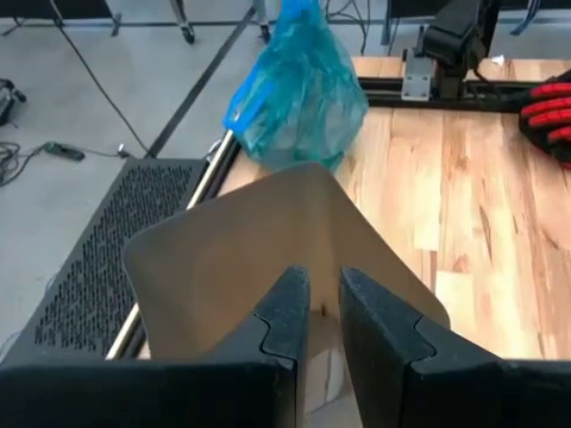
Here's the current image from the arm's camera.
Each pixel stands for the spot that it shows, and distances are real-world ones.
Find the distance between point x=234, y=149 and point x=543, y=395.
0.720 meters
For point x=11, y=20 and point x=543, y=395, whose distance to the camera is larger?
Point x=11, y=20
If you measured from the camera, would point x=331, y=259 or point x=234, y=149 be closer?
Point x=331, y=259
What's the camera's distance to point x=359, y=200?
0.612 meters
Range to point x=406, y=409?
0.060 meters
